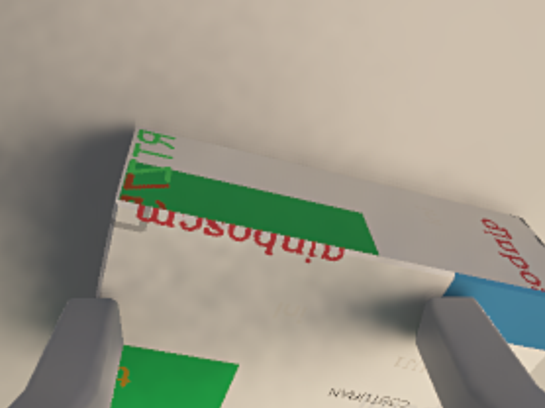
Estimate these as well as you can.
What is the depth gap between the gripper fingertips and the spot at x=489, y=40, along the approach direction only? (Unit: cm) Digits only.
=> 3.1
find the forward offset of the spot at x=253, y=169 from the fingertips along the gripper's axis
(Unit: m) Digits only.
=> 0.023
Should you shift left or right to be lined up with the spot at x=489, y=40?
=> right
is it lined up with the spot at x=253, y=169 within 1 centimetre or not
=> no
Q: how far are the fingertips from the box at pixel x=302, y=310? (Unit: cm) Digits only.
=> 0.7
